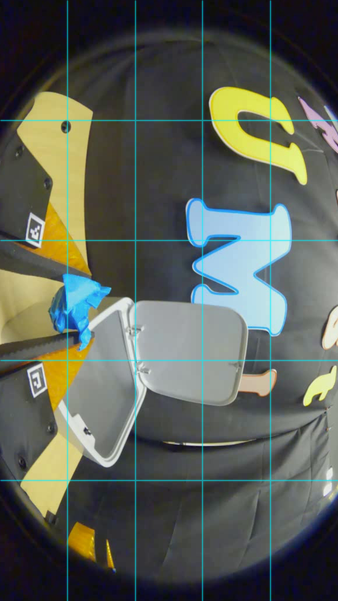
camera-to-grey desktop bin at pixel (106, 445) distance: 23 centimetres.
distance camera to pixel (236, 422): 60 centimetres.
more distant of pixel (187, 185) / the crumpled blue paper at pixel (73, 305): Pixel (187, 185).
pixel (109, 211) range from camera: 48 centimetres.
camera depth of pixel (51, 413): 6 centimetres.
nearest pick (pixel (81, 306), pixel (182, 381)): Pixel (81, 306).
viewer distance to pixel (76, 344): 11 centimetres.
